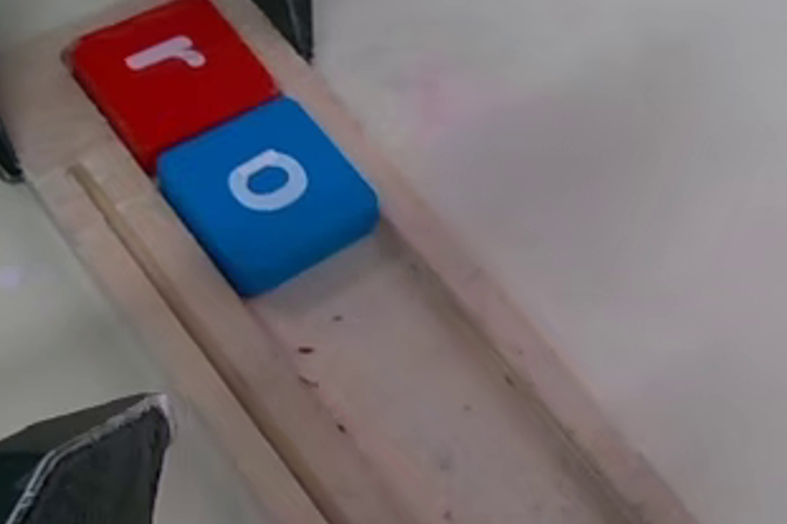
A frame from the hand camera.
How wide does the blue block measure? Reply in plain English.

Something like 3.2 cm.

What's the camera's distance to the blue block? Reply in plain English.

That's 19.0 cm.

